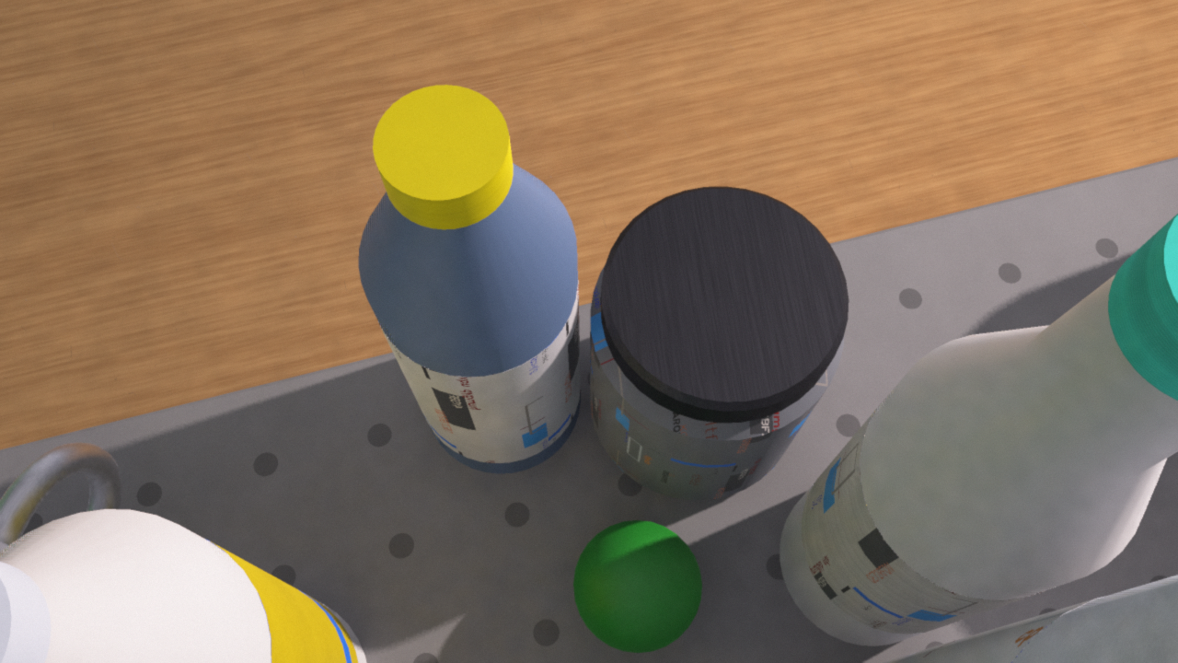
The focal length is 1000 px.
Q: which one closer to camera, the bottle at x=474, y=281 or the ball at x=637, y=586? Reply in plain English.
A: The bottle is closest.
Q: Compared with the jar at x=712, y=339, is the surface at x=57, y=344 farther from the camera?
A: yes
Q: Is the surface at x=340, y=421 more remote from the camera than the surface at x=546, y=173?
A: no
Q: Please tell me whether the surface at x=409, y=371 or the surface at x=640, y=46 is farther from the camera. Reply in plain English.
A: The more distant is the surface at x=640, y=46.
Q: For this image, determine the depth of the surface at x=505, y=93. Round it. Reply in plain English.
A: Approximately 137 centimetres.
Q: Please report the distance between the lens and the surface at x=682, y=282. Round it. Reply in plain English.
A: Close to 29 centimetres.
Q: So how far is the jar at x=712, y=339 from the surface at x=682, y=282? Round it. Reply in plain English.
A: It comes to 2 centimetres.
